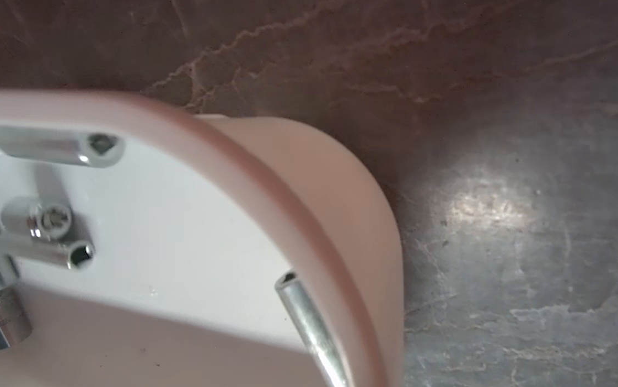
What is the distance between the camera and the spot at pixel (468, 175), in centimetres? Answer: 11 centimetres
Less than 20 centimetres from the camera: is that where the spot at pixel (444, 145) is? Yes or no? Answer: yes
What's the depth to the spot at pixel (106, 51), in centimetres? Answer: 15 centimetres
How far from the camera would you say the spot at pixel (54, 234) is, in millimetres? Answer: 178 millimetres
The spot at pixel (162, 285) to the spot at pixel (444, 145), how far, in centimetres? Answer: 14 centimetres
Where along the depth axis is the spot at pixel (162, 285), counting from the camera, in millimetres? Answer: 180 millimetres
